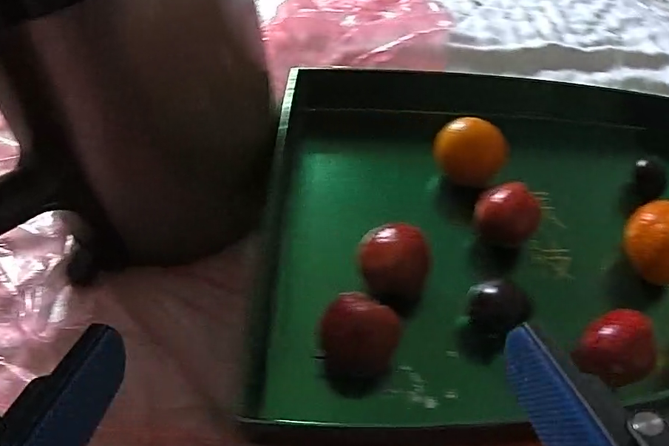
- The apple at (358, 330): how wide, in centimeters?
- Something like 3.1 cm.
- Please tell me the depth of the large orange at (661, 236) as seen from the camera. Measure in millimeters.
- About 179 mm.
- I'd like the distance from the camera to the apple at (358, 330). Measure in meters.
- Close to 0.166 m.
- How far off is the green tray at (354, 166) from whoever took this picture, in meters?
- Roughly 0.265 m from the viewpoint.
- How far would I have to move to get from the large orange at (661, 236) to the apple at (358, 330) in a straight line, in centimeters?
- Estimated: 16.1 cm.
